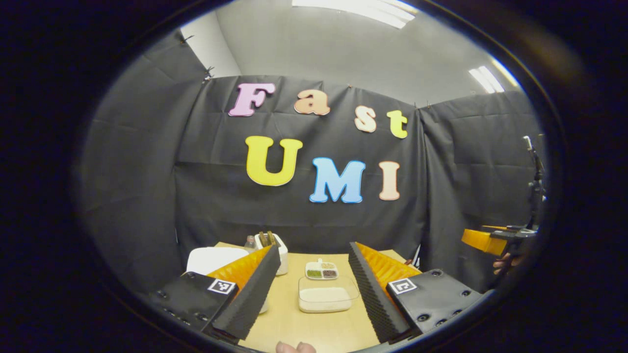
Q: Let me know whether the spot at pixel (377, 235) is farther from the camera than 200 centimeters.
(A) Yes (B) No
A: B
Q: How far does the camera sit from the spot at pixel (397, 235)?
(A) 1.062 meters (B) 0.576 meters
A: A
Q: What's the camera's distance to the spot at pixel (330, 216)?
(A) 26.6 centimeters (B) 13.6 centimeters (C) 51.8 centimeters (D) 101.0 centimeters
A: D
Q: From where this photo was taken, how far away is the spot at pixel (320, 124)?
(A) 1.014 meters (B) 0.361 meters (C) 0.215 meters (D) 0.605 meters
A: A
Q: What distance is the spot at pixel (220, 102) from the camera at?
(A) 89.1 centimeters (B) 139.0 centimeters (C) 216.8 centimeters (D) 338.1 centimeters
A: A
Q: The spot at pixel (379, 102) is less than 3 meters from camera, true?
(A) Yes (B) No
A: A
